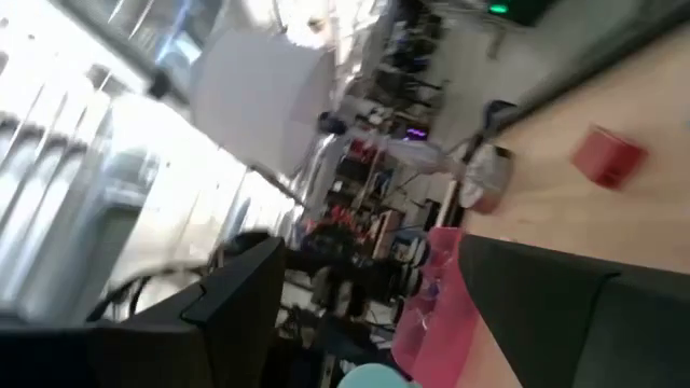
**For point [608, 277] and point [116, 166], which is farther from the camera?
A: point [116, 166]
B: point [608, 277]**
A: point [116, 166]

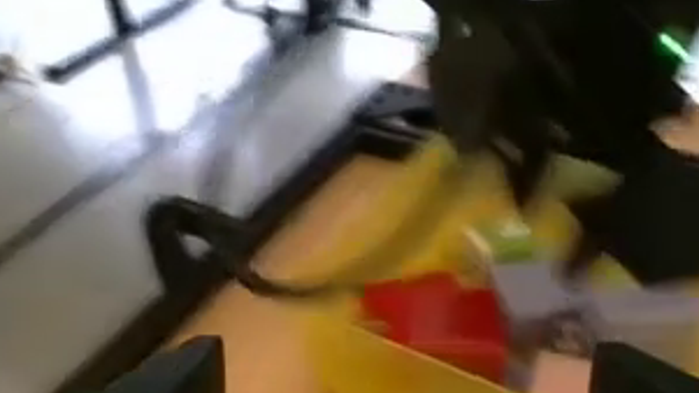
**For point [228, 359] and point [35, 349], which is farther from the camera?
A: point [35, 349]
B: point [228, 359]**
A: point [35, 349]

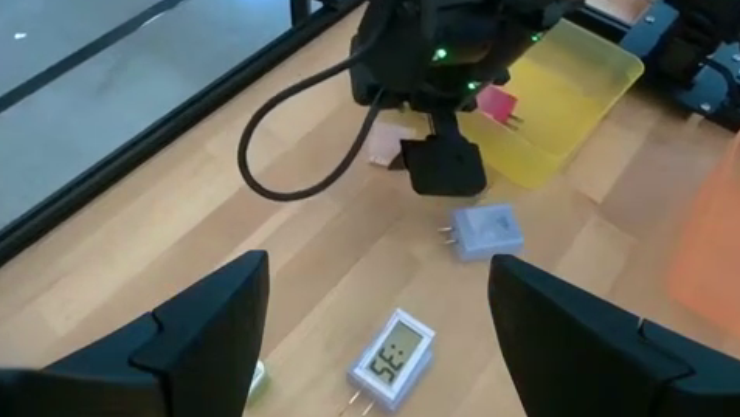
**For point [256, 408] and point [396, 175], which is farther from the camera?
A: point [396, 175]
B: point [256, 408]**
A: point [396, 175]

